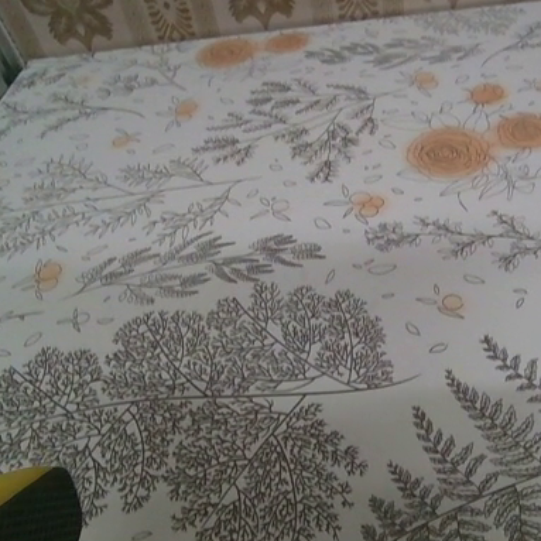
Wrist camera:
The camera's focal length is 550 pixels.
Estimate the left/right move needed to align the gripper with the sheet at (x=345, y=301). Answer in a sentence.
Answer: The lateral shift required before the jaws line up with the sheet is 0.1 inches to the right.
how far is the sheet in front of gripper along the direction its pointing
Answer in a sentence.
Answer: Looking down the gripper's axis, the fingertips are behind the sheet by 4.8 inches.
